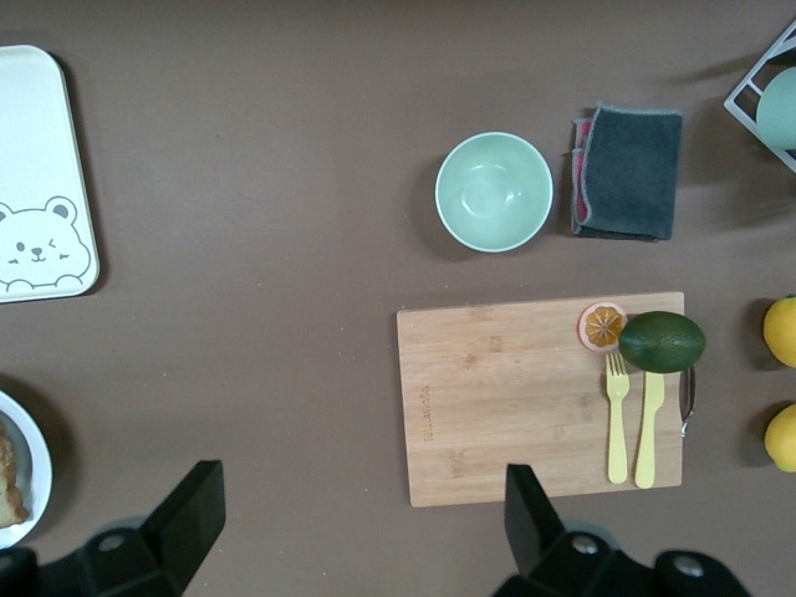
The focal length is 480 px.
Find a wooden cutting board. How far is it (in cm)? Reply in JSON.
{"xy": [501, 382], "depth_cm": 55.5}
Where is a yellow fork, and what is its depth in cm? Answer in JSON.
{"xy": [617, 382], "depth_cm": 54.7}
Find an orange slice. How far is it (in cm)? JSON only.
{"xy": [601, 323], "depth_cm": 54.2}
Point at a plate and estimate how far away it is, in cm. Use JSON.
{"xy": [34, 465], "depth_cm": 54.8}
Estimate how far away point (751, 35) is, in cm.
51.9
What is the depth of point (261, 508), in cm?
58.8
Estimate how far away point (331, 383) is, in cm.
56.8
